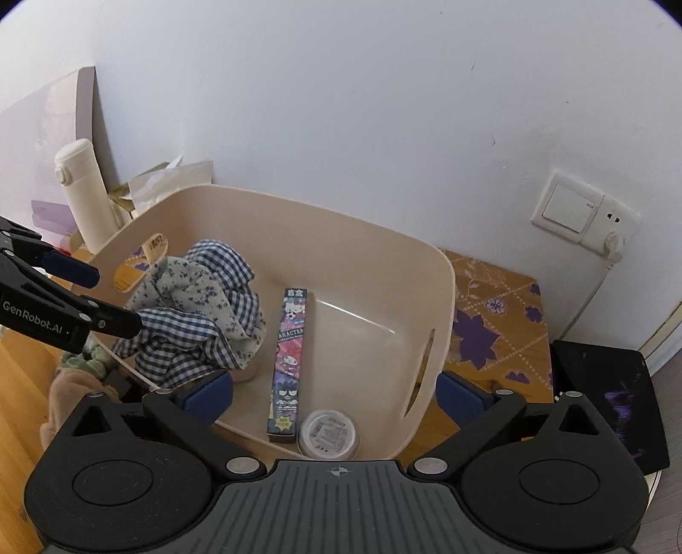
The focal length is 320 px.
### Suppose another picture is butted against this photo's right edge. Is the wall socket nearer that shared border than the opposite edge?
Yes

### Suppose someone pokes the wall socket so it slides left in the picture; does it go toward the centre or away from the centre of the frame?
Toward the centre

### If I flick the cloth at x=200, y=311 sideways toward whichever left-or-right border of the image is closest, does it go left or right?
Left

